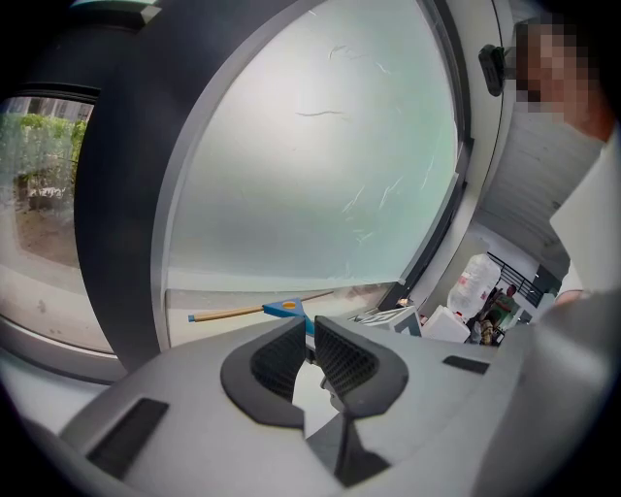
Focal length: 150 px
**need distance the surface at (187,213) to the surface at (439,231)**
roughly 172.0 cm

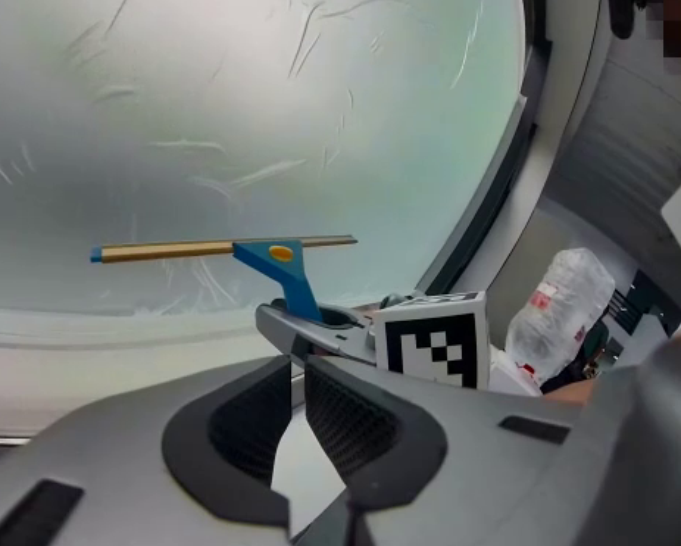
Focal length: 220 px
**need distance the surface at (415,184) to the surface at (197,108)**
roughly 44.2 cm

